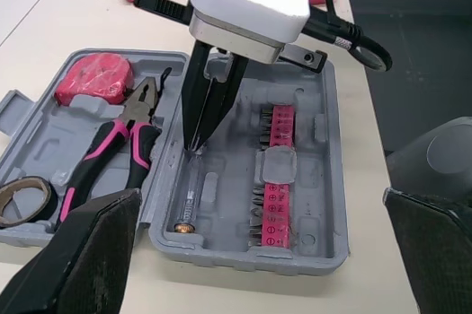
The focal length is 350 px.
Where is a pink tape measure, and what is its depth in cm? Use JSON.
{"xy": [92, 78], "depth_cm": 31.7}
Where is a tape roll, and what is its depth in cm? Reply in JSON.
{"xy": [20, 201], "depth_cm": 25.2}
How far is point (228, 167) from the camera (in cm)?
26.1
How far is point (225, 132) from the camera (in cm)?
27.9
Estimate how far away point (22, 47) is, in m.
0.39
